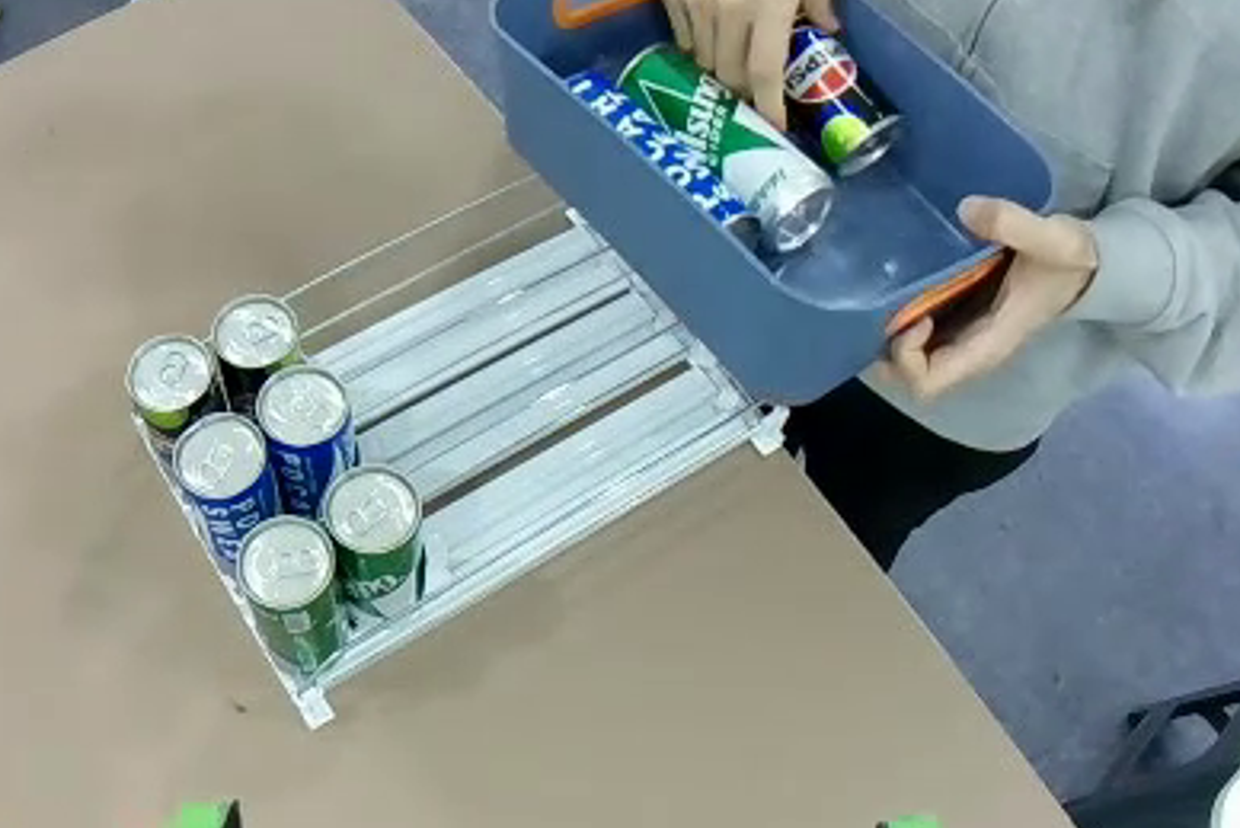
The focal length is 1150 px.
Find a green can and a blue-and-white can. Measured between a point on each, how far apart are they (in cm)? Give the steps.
Green can: at (372, 519), depth ≈ 60.3 cm
Blue-and-white can: at (302, 407), depth ≈ 62.6 cm
Difference across the image ≈ 7.5 cm
Depth difference = 62.6 - 60.3 = 2.3 cm
Total distance = √(difference across the image² + depth difference²) = √(7.5² + 2.3²) = 7.8 cm
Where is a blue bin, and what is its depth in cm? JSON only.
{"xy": [790, 330], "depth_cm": 54.3}
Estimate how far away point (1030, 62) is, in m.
0.57
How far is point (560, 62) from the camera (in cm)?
64.6
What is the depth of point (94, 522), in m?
0.74
